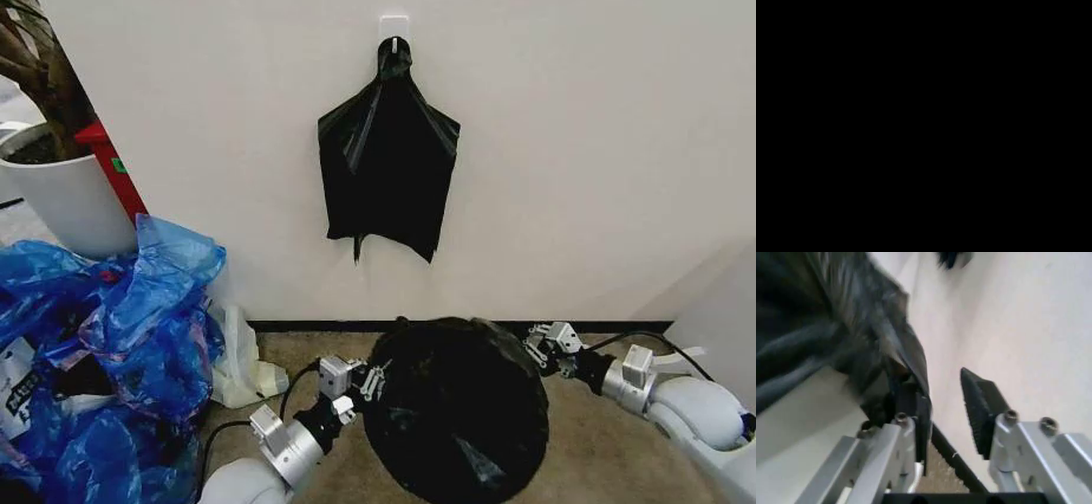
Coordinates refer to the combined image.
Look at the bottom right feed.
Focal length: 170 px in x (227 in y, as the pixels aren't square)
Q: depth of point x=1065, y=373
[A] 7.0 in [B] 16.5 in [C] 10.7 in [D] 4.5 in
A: C
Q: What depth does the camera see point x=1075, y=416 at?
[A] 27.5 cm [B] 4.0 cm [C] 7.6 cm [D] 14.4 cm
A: A
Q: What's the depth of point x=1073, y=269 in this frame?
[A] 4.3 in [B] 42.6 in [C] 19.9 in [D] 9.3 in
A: D
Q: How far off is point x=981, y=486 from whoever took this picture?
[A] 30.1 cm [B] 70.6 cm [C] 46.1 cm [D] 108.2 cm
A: C
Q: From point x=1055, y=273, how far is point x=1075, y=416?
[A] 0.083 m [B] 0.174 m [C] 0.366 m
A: B
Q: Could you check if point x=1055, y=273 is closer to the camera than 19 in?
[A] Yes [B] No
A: A
